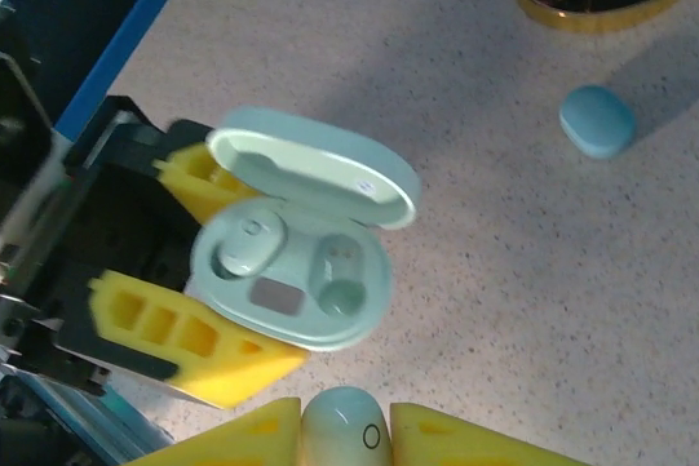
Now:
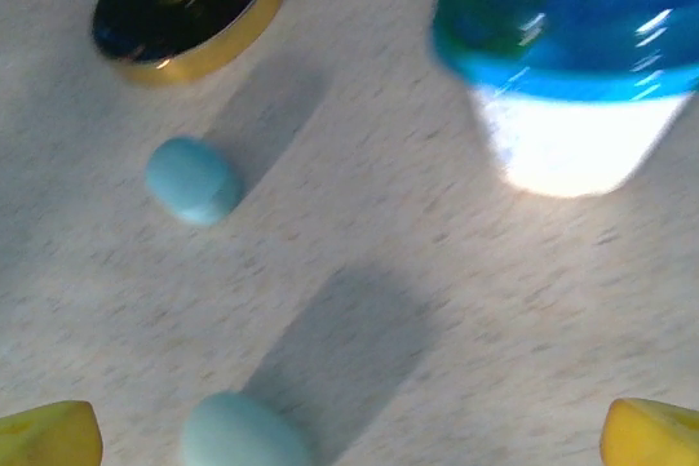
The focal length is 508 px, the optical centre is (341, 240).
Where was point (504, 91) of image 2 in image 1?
out of view
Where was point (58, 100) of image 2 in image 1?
[461, 14]
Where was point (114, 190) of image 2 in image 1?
[510, 106]
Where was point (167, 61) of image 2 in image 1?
[581, 14]
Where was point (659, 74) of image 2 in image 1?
out of view
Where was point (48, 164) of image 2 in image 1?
[450, 68]
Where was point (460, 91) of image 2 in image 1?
out of view
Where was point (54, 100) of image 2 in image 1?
[457, 13]
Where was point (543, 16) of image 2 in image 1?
out of view
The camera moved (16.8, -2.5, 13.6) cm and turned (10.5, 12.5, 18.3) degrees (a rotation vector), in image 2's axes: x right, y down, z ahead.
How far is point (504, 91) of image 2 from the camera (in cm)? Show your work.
Match in image 1: out of view, so can't triangulate
Depth by eye: about 16.5 cm
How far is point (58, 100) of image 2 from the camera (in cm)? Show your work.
Match in image 1: (461, 14)
Lens distortion: small
With the camera's turn undone = (461, 14) rotated by (-10.5, -12.5, -18.3) degrees = (289, 112)
Shift in x = 289 - 58 = 231 px
Pixels from centre = 289 - 341 = -52 px
Depth = (focal length * move right - pixels from centre * move ahead) / shift = (508 * 16.8 - (-52) * 13.6) / 231 = (8534.4 - (-707.2)) / 231 = 9241.6 / 231 = 40.0 cm
